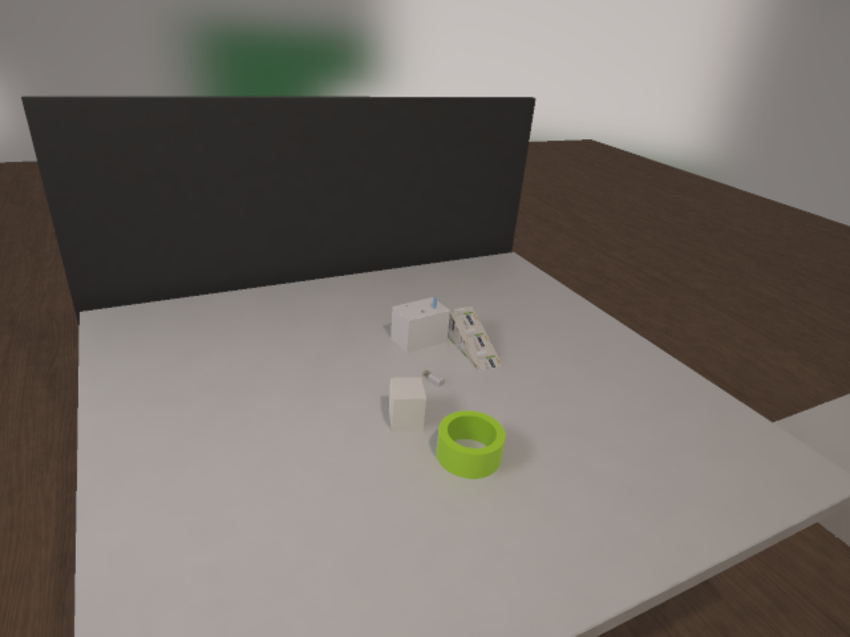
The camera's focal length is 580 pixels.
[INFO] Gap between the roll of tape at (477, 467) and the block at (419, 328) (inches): 10.0 in
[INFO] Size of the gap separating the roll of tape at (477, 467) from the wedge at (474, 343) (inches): 7.5 in
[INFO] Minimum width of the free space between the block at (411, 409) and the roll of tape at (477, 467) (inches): 1.5 in
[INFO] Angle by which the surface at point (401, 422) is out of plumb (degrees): 0 deg
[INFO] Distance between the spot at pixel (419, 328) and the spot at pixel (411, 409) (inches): 9.8 in
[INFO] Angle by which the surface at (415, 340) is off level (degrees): 90 deg
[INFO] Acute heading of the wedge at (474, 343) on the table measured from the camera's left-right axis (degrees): 65 deg
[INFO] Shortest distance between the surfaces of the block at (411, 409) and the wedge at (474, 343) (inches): 6.7 in
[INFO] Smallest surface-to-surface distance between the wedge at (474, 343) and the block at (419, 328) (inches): 0.4 in
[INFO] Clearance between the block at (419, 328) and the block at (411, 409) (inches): 6.9 in
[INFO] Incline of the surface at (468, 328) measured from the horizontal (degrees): 25 deg
